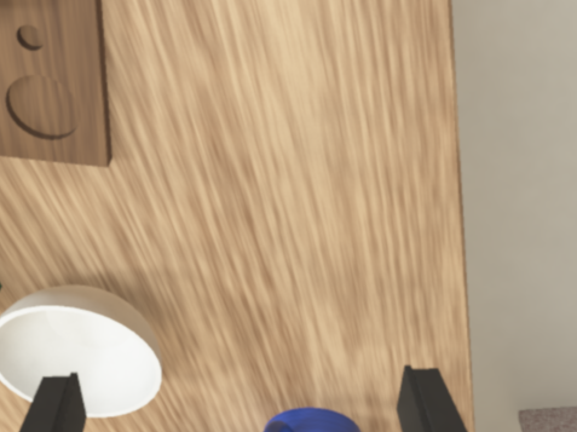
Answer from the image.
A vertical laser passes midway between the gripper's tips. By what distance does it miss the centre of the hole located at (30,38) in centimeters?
10
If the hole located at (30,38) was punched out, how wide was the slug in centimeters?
1
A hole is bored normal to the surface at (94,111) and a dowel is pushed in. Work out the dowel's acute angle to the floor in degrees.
90
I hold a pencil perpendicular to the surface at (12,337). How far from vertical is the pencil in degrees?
61
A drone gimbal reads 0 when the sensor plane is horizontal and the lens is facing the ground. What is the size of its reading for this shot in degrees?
40
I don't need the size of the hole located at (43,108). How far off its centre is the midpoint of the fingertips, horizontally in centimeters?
10
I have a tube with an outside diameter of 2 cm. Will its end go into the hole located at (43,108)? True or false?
True
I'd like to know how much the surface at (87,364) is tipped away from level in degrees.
45
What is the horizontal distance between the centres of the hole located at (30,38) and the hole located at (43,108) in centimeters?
3
